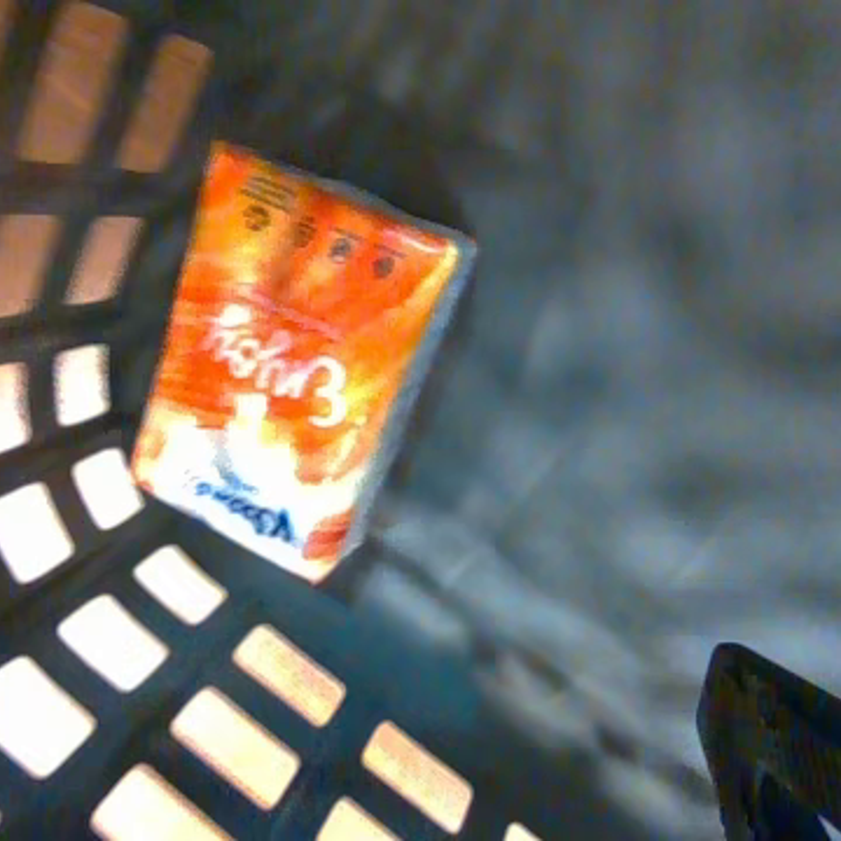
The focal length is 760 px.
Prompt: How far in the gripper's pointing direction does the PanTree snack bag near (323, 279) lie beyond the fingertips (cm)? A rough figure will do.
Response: Around 6cm.

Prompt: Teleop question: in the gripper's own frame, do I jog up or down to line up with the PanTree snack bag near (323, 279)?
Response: Up.

